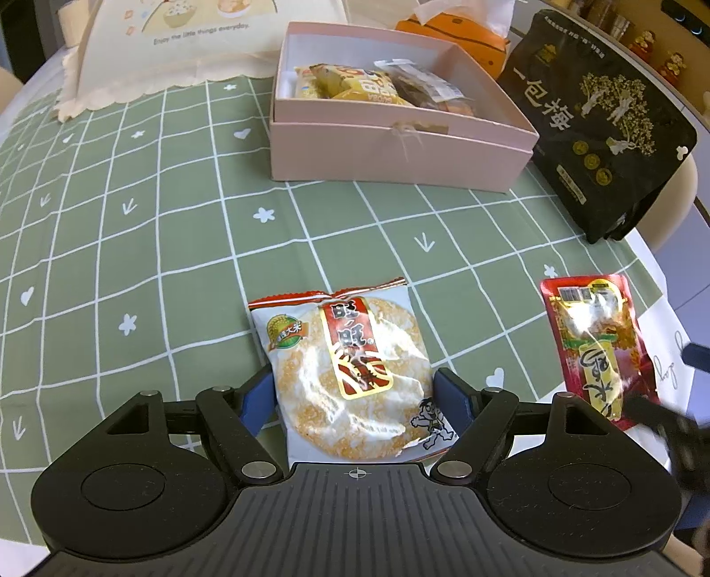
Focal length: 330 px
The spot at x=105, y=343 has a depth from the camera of fifteen centimetres.
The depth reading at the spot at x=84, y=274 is sixteen centimetres.
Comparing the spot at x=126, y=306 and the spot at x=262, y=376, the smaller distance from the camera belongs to the spot at x=262, y=376.
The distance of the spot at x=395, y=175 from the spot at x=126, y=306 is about twenty centimetres.
